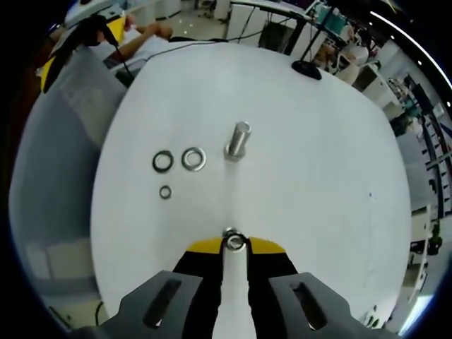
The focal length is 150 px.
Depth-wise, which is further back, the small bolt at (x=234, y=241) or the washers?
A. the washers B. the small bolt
A
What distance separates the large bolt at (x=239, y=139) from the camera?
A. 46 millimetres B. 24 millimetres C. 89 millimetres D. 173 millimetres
D
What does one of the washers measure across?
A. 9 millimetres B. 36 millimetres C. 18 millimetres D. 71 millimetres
B
